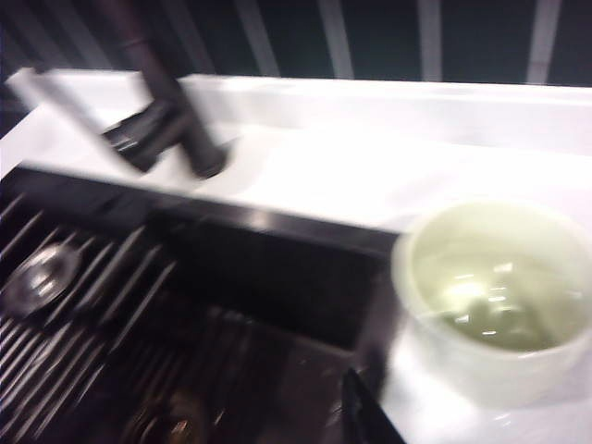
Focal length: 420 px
Judging by eye, the surface at (555, 282) is 21.6 cm from the camera.
Judging by eye, the surface at (8, 223) is 49.4 cm from the camera.
Judging by eye, the surface at (435, 196) is 34.8 cm from the camera.
Judging by eye, the surface at (288, 175) is 40.6 cm from the camera.
Judging by eye, the surface at (407, 394) is 25.9 cm from the camera.
